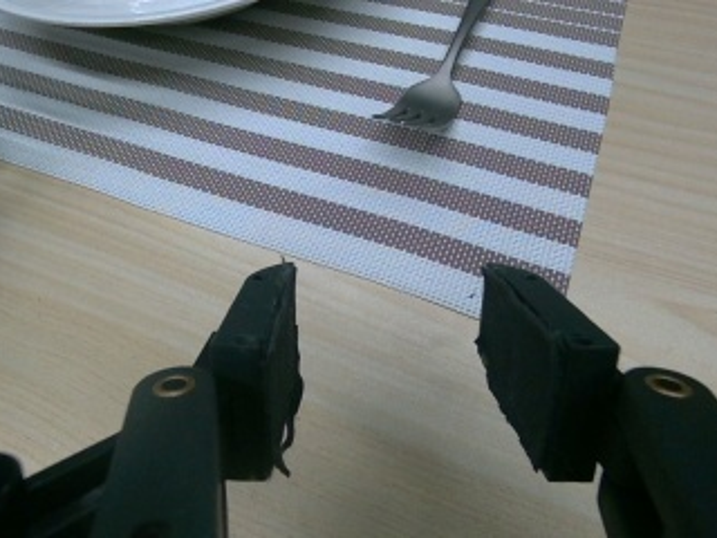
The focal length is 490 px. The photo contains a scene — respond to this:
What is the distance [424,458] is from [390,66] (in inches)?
6.44

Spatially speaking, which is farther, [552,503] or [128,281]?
[128,281]

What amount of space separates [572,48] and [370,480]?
0.658 feet

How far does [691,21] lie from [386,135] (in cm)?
15.7

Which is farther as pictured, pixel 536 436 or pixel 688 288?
pixel 688 288

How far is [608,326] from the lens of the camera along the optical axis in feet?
0.49

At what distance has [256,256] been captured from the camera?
16.6 cm

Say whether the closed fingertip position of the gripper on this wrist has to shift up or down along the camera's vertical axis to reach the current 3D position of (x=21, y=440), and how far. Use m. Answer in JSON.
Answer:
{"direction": "down", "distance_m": 0.041}

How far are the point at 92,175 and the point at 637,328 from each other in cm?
20.0

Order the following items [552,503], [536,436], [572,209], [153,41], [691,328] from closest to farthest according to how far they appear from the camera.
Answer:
[536,436] → [552,503] → [691,328] → [572,209] → [153,41]

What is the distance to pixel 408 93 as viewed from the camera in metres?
0.20

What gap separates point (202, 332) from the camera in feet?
0.50

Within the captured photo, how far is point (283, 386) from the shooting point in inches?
3.13

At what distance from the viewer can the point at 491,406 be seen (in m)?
0.14

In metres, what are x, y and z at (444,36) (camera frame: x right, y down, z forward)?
(0.040, -0.107, 0.225)

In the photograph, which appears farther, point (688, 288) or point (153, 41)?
point (153, 41)

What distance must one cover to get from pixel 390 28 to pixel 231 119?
0.296 feet

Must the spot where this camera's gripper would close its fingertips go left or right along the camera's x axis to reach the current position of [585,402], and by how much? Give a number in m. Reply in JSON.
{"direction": "right", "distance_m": 0.027}

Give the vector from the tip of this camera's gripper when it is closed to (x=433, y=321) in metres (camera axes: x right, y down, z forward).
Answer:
(0.017, 0.008, 0.039)

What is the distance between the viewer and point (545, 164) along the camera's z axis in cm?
18.3

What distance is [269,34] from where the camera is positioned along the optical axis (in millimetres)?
230

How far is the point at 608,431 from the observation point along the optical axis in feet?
0.23

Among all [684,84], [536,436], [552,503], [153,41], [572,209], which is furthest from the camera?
[153,41]

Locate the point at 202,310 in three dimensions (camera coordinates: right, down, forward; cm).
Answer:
(-5.1, 1.3, 15.6)

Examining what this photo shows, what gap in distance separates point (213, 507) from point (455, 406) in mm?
101

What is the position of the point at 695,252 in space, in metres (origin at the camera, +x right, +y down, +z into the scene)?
(0.112, -0.006, 0.163)

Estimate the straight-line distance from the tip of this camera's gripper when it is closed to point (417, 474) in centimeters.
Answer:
5.0
